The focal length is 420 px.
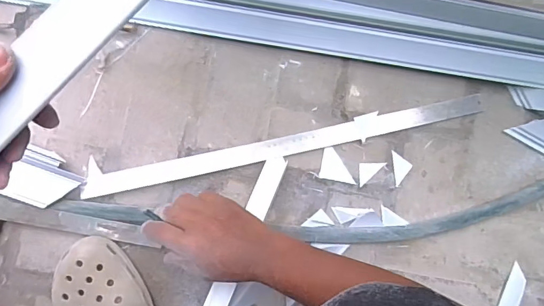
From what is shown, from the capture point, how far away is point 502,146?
26.42 inches

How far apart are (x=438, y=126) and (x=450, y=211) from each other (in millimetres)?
132

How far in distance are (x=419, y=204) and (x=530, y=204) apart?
0.577 ft

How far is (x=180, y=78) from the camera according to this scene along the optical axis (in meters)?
0.647

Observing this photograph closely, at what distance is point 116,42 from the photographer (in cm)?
61.6

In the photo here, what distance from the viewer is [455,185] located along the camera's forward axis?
2.140 feet

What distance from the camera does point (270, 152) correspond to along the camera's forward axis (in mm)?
638

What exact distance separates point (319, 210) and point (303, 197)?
1.19 inches

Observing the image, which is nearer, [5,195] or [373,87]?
[5,195]

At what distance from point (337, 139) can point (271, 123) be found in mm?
105

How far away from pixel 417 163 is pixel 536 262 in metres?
0.237

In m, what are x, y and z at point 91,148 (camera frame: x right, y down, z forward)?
(-0.264, -0.006, 0.619)

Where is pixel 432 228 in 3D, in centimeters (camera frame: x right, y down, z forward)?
(23.7, 11.1, 62.5)

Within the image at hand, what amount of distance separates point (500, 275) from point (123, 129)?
0.612 m

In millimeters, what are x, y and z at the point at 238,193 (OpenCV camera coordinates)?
(-50, 60, 631)

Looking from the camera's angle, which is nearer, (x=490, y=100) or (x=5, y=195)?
(x=5, y=195)

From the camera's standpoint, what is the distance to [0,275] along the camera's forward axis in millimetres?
598

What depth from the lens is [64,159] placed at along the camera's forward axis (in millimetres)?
604

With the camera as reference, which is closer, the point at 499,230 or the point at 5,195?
the point at 5,195

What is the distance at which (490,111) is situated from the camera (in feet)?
2.192

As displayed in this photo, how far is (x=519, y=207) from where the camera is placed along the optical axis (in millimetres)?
648
